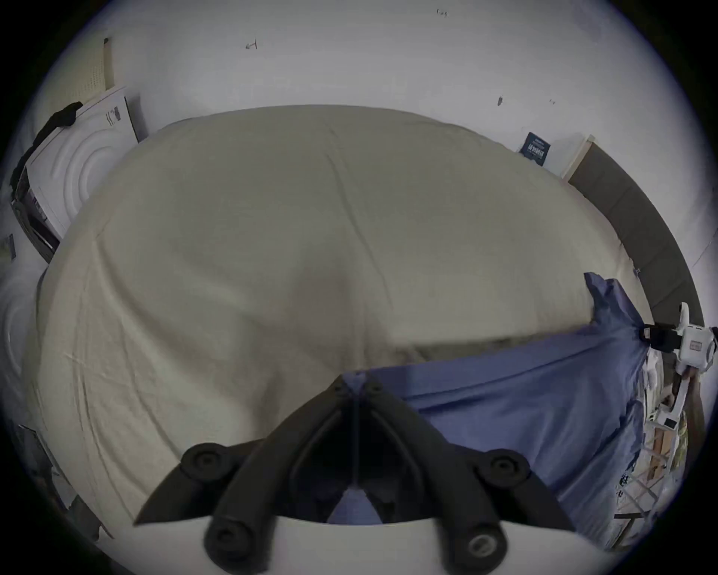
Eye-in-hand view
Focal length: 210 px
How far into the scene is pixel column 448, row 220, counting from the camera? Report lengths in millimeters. 246
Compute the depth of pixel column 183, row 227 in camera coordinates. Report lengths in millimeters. 191
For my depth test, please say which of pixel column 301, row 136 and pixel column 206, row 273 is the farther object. pixel column 301, row 136
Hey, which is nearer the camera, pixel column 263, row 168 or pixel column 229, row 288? pixel column 229, row 288
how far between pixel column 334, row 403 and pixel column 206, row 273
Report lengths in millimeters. 171
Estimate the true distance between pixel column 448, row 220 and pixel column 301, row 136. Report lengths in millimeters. 321
